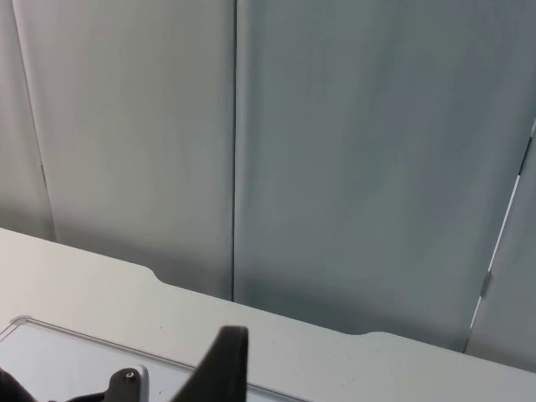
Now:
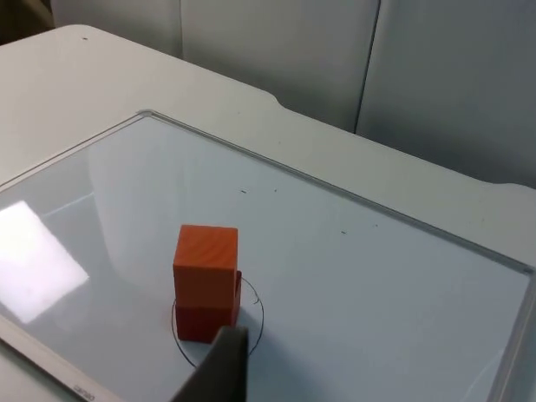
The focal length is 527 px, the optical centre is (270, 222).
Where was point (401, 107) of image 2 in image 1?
[270, 270]
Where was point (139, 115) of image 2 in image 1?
[13, 324]
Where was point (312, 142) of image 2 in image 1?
[193, 321]
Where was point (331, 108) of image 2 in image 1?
[208, 273]
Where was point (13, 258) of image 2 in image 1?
out of view
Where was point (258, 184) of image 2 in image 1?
hidden
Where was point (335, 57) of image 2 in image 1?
[204, 232]
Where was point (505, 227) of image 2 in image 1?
[374, 386]
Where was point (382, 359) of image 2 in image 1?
out of view
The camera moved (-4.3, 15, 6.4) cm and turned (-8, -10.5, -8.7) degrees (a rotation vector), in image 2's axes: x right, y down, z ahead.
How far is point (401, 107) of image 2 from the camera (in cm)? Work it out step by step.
In image 1: (270, 270)
Lens distortion: small
Without the rotation = (270, 270) rotated by (8, 10.5, 8.7) degrees = (366, 203)
Disparity in y = 203 - 107 = 96 px
Pixels from centre = 203 - 222 = -19 px
Depth = (focal length · move down - pixels from centre · move ahead) / disparity = (527 · 15 - (-19) · 6.4) / 96 = (7905 - (-121.6)) / 96 = 8026.6 / 96 = 83.6 cm
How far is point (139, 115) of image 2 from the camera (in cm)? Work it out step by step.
In image 1: (13, 324)
Lens distortion: small
Without the rotation = (13, 324) rotated by (8, 10.5, 8.7) degrees = (120, 215)
Disparity in y = 215 - 115 = 100 px
Pixels from centre = 215 - 222 = -7 px
Depth = (focal length · move down - pixels from centre · move ahead) / disparity = (527 · 15 - (-7) · 6.4) / 100 = (7905 - (-44.8)) / 100 = 7949.8 / 100 = 79.5 cm
